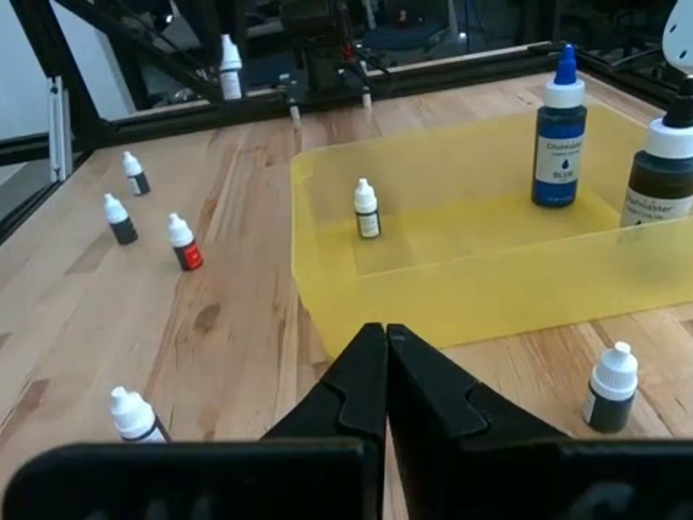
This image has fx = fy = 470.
- How far is point (334, 174) from me, looking through this camera? Round it.
- 39 centimetres.
- Where along the depth axis is point (199, 187), counting from the camera? Round it.
- 54 centimetres.
- From where the camera stands, is point (378, 369) or point (275, 412) closer?
- Point (378, 369).
- depth check: point (3, 315) vs point (511, 334), which is farther
- Point (3, 315).
- the depth at point (220, 272)? Round it.
- 39 centimetres.
